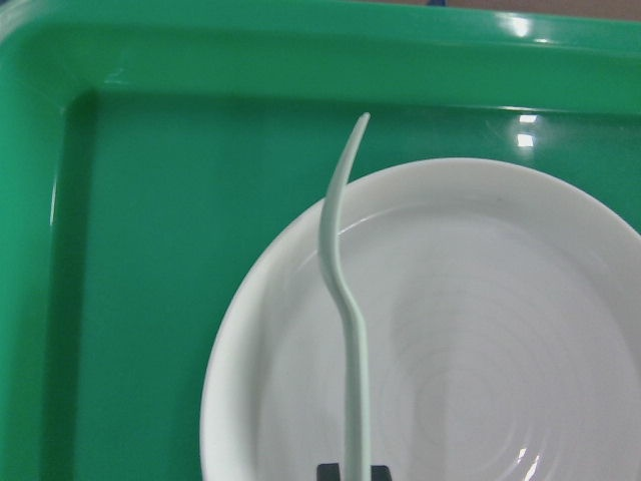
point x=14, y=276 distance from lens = 15.6 centimetres
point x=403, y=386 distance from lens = 16.9 centimetres
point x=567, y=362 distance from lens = 17.5 centimetres
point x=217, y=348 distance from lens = 15.7 centimetres
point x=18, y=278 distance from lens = 15.8 centimetres
